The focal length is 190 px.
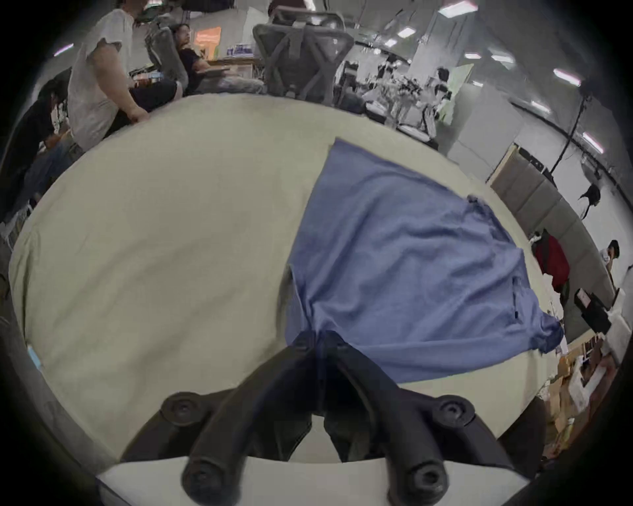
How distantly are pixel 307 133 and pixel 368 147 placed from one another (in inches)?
6.70

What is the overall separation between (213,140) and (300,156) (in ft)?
0.632

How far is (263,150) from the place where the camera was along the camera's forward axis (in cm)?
30.2

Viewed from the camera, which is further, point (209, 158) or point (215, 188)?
point (209, 158)

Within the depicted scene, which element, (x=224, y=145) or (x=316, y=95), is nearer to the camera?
(x=224, y=145)

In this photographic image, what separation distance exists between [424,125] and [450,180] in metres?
2.735

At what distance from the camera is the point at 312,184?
254 mm

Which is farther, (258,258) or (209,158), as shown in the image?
(209,158)

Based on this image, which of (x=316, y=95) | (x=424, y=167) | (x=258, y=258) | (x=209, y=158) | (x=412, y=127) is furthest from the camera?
(x=412, y=127)

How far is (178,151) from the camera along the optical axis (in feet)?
0.851

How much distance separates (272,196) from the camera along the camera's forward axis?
232 mm

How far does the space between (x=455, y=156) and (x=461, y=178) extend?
2.627 meters

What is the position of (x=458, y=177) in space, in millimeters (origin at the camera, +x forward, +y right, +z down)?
(617, 612, -329)

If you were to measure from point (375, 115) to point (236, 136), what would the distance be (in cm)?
349.8

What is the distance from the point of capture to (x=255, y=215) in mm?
210

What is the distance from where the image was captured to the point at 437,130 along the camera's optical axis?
2.585 meters

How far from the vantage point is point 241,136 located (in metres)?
0.329

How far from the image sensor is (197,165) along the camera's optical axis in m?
0.242

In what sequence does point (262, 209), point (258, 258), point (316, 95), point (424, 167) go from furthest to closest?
point (316, 95), point (424, 167), point (262, 209), point (258, 258)

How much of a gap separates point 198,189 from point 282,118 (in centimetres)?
40.7

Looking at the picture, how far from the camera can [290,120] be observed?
0.460 m

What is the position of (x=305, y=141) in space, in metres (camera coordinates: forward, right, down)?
(0.367, -0.026, -0.249)

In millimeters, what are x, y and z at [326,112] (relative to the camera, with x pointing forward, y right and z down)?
(631, 39, -579)
